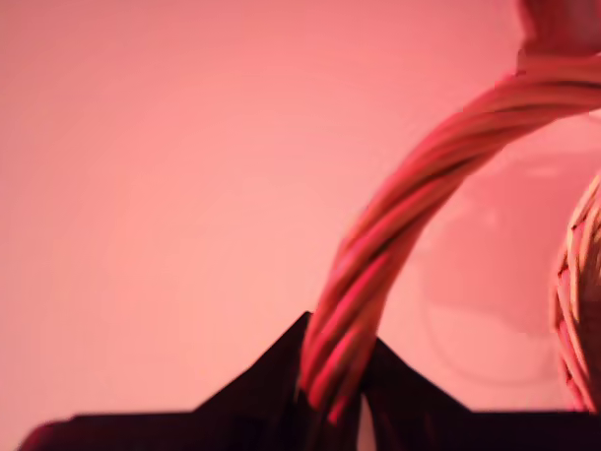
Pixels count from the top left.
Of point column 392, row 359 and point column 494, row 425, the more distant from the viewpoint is point column 392, row 359.
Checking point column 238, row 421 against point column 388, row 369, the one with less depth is point column 238, row 421.
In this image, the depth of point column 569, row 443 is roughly 5.1 centimeters.
